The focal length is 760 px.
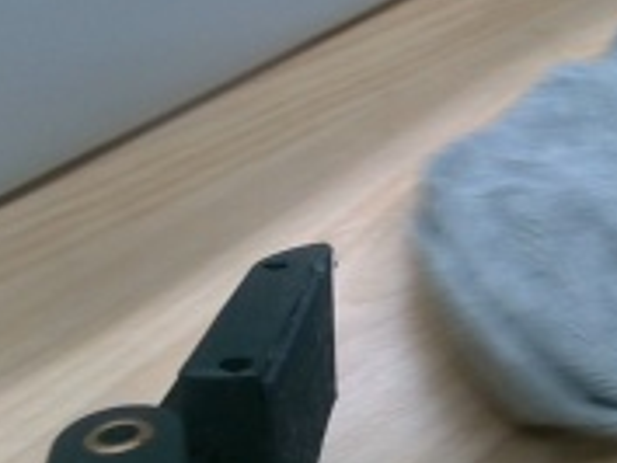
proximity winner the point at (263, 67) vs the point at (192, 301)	the point at (192, 301)
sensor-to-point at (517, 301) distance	119 millimetres
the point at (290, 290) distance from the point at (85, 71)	98 millimetres
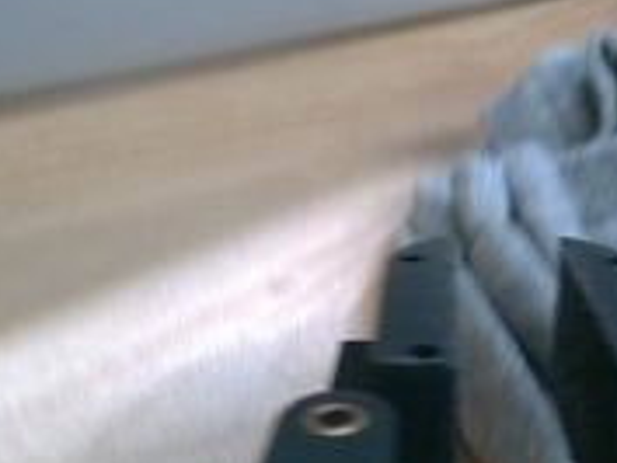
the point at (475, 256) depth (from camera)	132 millimetres
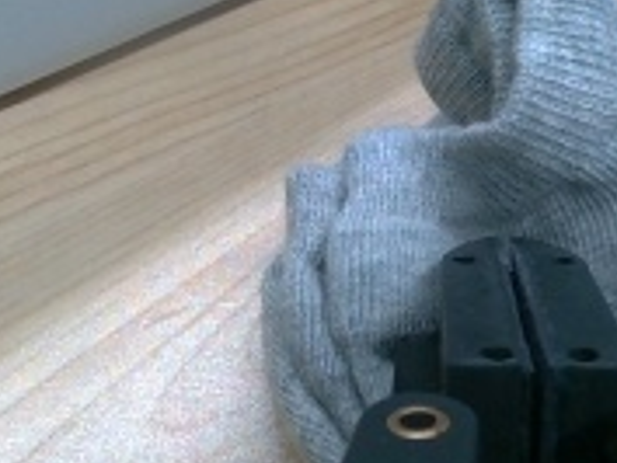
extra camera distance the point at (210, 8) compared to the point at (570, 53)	93 millimetres
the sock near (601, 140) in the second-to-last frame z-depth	147 millimetres
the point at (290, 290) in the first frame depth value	89 millimetres
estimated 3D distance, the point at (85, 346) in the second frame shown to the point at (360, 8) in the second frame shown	105 millimetres
